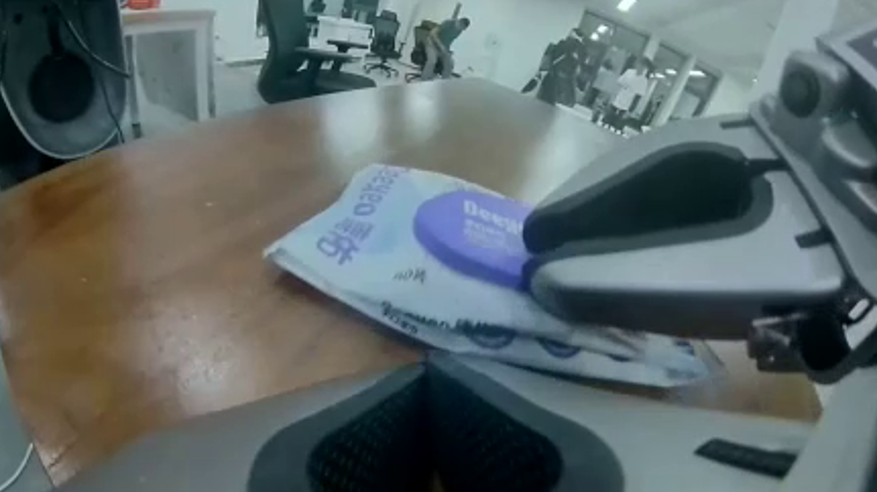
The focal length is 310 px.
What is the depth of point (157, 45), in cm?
109.5
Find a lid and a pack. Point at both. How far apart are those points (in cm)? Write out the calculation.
Lid: pixel (469, 232), depth ≈ 12.8 cm
Pack: pixel (375, 240), depth ≈ 13.0 cm
Difference in the image plane ≈ 4.0 cm
Depth difference = 13.0 − 12.8 = 0.2 cm
Distance = √(difference in the image plane² + depth difference²) = √(4.0² + 0.2²) = 4.0 cm
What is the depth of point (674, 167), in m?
0.10
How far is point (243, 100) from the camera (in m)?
2.36
